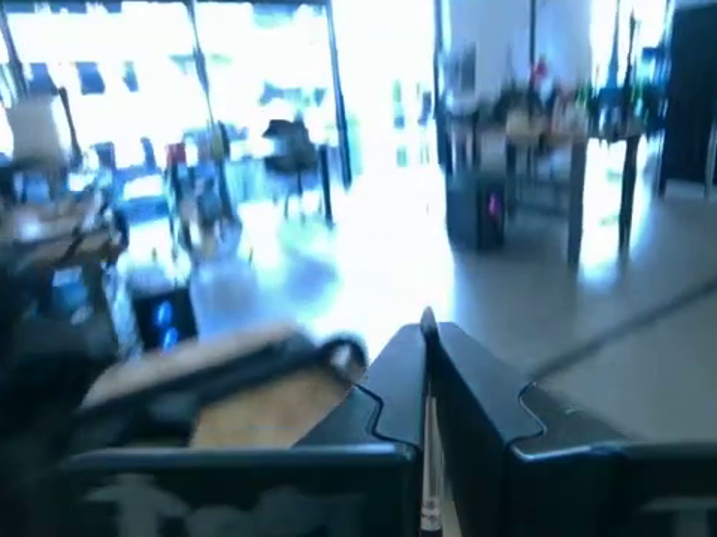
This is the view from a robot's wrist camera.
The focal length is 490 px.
Q: Is pixel column 368, row 120 further back in the scene than pixel column 217, row 179? (yes/no)
A: yes
Q: Estimate the distance from the camera to pixel column 111, row 425. Use feet. Leave out the unit.
A: 1.8
Q: Please tell me the depth of pixel column 398, row 196 as seen from the camera. Use feet. Leave out the unit.
A: 16.6
Q: Is pixel column 560, row 509 nearer the camera than pixel column 699, row 402 is? (yes/no)
A: yes
Q: Could you estimate how far pixel column 545, row 410 is from the camera in feet? Leave out the unit.
A: 0.2
